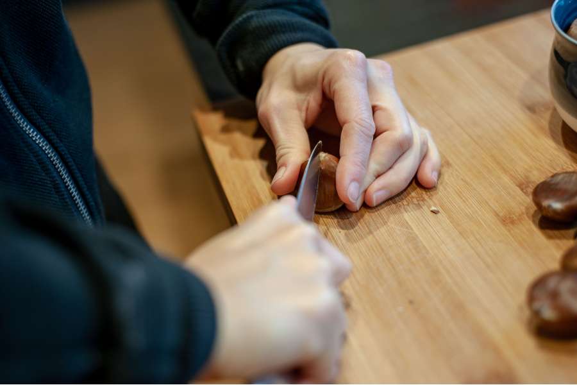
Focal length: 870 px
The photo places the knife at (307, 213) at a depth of 17.4 inches.
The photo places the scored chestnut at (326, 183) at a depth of 17.8 inches.
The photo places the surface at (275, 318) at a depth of 14.1 inches.
